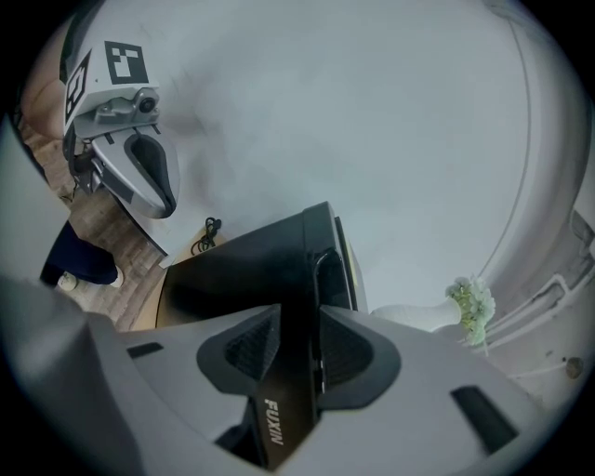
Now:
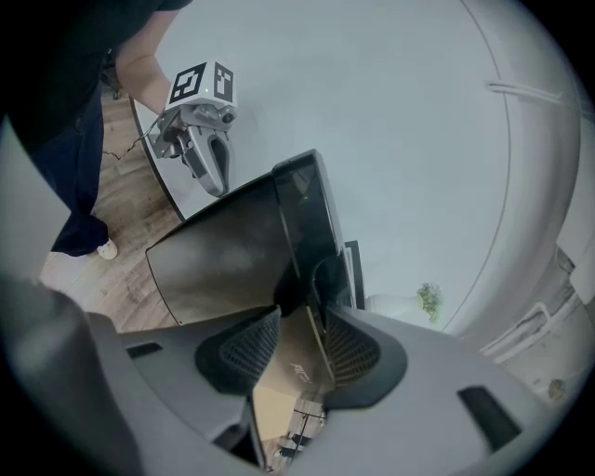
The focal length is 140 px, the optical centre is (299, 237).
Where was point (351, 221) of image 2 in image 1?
[332, 190]
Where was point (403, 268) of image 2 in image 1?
[413, 250]
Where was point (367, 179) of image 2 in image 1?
[347, 116]
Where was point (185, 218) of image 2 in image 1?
[140, 225]
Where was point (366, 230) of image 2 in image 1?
[358, 201]
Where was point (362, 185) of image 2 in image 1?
[339, 127]
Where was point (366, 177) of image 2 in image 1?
[344, 112]
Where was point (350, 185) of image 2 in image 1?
[319, 130]
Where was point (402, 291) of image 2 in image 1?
[410, 277]
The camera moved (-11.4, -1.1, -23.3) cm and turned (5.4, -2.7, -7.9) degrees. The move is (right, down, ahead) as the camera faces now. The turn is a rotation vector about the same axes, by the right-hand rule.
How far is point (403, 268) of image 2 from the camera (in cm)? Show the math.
Same point in image 1: (413, 250)
Lens distortion: too large to triangulate
Estimated depth ~ 71.6 cm
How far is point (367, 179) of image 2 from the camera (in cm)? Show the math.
Same point in image 1: (347, 116)
Lens distortion: too large to triangulate
Estimated depth ~ 52.1 cm
